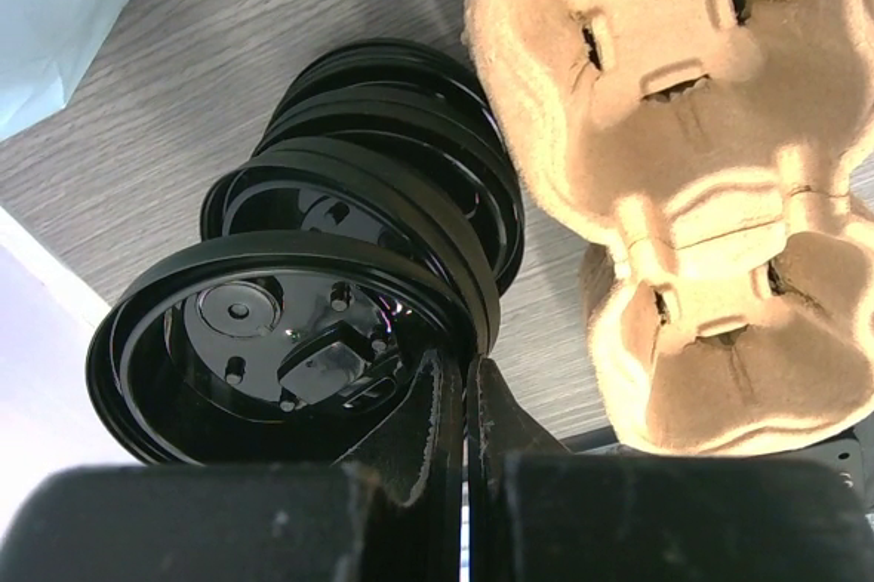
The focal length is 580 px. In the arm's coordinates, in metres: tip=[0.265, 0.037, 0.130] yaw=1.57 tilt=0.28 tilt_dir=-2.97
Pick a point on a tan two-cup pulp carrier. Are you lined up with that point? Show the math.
Tan two-cup pulp carrier: pixel (692, 88)
Spot straight below the gripper: (478, 178)
Offset right in the image ≈ 0.069 m
Offset up in the image ≈ 0.050 m
Image right, in the arm's axes = (cos(yaw), sin(yaw)) = (cos(1.57), sin(1.57)) = (0.001, 1.000)
Image up, in the arm's axes = (-sin(yaw), cos(yaw)) = (-1.000, 0.001)
Move = offset right * image right + offset up * image up = 0.069 * (0.001, 1.000) + 0.050 * (-1.000, 0.001) = (-0.050, 0.069) m
Target = tip + move = (0.265, 0.037) + (-0.050, 0.069) = (0.215, 0.106) m
Distance to move = sqrt((-0.050)^2 + 0.069^2) = 0.085 m
Lined up (within 0.02 m)? 0.085 >= 0.02, so no
